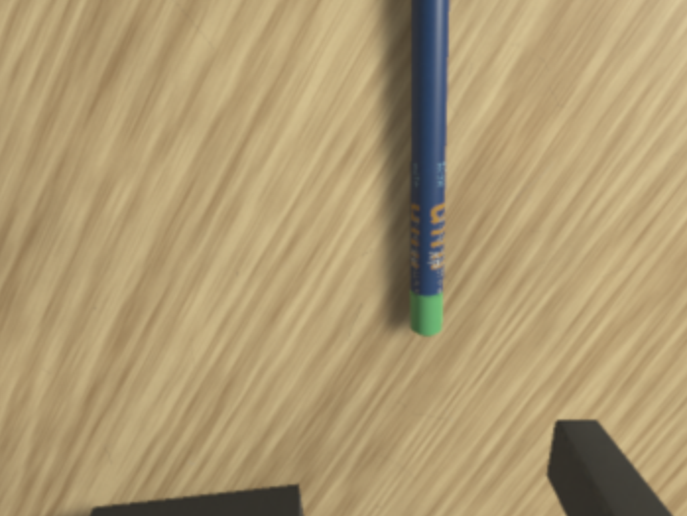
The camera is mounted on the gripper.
Question: Estimate the distance between the camera and the surface at <85, 190>. [millimeters]
Answer: Maybe 215 mm.

Question: How far does the camera sit from the pen at <430, 67> in millimeters?
Answer: 199 mm.

Question: Are the camera and the surface at <518, 46> more than 500 mm apart? Reply YES or NO.
Answer: NO

Question: Quick one: depth of the surface at <644, 193> in millimeters?
Answer: Roughly 227 mm from the viewpoint.

Question: depth of the surface at <493, 381>
[millimeters]
Answer: The depth is 250 mm.

